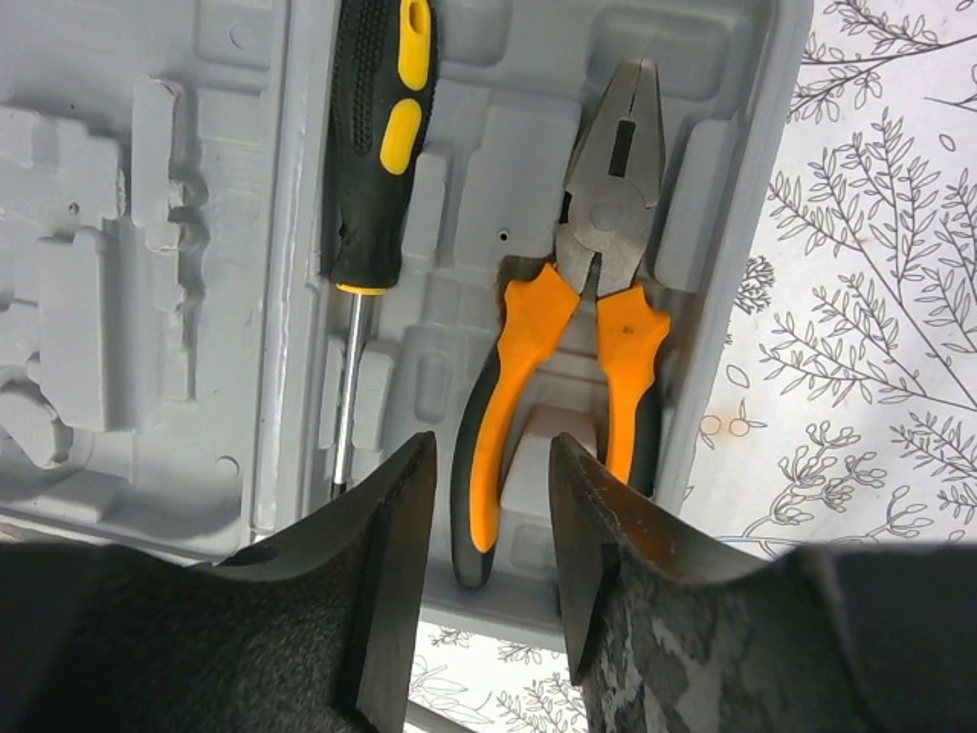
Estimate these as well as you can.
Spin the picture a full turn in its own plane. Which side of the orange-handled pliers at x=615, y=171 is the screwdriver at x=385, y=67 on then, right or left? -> left
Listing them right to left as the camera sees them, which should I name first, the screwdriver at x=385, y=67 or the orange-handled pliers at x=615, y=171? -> the orange-handled pliers
